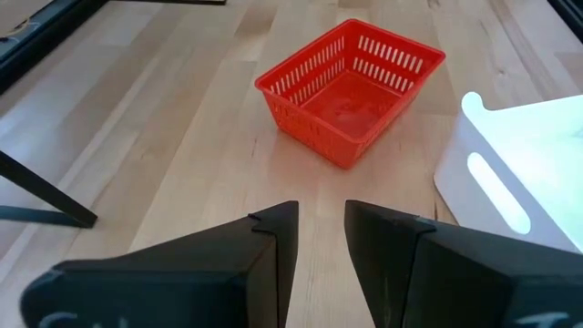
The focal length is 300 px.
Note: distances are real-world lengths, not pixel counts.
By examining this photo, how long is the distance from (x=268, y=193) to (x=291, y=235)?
0.602 feet

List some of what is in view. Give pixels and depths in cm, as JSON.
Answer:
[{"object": "white basket", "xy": [515, 173], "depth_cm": 17.1}]

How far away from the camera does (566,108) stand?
0.245 metres

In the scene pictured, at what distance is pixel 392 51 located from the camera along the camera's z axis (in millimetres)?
316

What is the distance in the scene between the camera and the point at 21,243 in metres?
0.228

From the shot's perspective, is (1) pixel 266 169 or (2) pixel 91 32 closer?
(1) pixel 266 169

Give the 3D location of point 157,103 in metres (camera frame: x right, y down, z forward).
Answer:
(-0.161, -0.076, 0.346)

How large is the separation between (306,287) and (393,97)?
0.232 meters

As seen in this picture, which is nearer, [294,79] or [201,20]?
[294,79]

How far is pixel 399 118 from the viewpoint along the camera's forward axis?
33.6cm

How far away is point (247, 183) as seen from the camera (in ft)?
0.892

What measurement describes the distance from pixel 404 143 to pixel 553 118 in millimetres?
124

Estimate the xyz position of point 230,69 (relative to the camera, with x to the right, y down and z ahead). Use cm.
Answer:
(-8.5, -13.2, 39.6)

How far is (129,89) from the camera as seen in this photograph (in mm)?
362

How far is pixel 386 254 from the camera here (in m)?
0.070

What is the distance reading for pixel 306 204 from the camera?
0.846 ft

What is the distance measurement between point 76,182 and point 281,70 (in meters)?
0.215

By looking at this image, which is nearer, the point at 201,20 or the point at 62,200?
the point at 62,200
